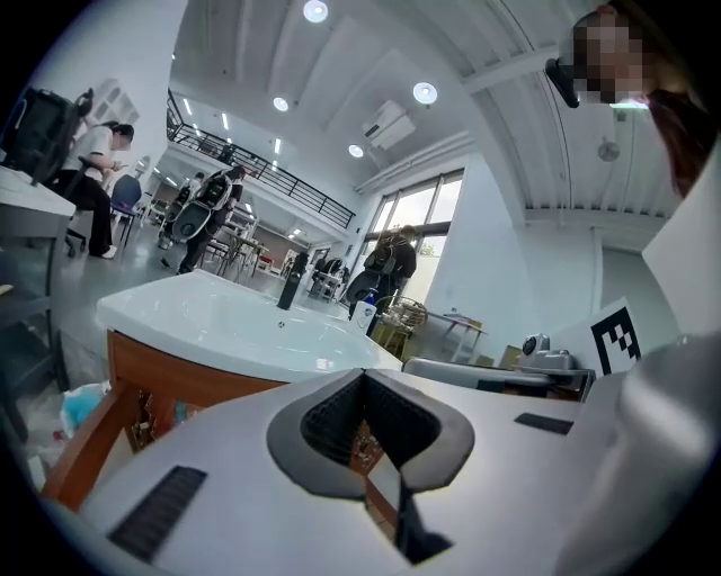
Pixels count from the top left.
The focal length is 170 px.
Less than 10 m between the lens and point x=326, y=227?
Yes
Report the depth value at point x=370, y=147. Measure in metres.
4.67
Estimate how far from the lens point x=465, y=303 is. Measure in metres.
2.24
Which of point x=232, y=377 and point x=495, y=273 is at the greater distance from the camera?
point x=495, y=273
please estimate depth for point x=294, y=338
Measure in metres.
0.47
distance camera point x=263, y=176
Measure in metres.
4.78
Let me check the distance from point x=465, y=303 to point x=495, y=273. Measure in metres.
0.58
